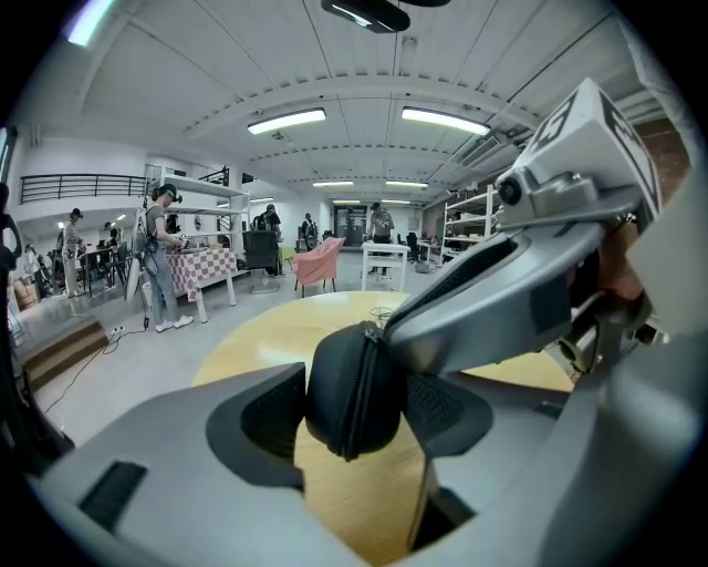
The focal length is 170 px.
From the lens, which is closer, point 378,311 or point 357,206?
point 378,311

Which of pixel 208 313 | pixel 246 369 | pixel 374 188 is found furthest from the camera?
pixel 374 188

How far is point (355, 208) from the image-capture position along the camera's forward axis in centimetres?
520.5

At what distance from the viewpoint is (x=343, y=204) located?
5.22 meters

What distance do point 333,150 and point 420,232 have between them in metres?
3.82

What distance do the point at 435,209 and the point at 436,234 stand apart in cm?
84.0

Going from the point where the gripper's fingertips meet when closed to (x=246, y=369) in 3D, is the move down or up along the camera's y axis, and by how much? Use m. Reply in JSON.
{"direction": "down", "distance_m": 0.066}

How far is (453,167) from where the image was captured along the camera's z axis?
3.46 metres

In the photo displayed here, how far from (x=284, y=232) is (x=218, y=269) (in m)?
4.22

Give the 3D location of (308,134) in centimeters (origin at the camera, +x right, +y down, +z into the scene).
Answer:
(-86.9, -283.8, 253.8)

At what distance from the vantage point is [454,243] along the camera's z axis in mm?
4250

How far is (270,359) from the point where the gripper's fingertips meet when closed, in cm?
18.0

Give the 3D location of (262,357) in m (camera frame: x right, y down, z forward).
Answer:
(-0.136, 0.112, 0.221)

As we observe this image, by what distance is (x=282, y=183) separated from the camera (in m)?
4.90

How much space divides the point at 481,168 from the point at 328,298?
14.825 feet

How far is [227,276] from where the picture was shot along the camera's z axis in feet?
6.05

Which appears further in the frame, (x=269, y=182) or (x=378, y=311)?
(x=269, y=182)

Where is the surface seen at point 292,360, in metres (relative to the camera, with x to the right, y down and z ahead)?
(-0.089, 0.114, 0.224)

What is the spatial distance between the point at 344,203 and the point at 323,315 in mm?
5553

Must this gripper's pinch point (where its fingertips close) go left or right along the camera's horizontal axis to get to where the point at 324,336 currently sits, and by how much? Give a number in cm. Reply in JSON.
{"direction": "left", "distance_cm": 6.0}

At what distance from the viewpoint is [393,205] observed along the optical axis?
206.82 inches

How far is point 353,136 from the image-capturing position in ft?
8.80

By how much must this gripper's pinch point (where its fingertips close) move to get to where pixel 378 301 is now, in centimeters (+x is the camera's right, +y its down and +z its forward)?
(6.2, 0.0, 34.8)

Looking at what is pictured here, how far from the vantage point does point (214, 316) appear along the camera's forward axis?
166.7 cm

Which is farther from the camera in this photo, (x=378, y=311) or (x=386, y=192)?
(x=386, y=192)

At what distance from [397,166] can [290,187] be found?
3.49 metres

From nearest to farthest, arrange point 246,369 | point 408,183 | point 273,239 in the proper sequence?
point 246,369 < point 273,239 < point 408,183
